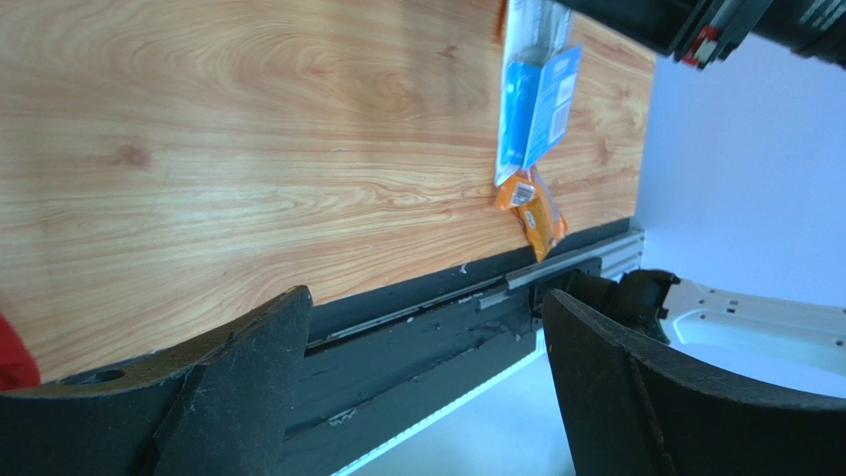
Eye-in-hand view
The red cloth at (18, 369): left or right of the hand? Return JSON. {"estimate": "left"}
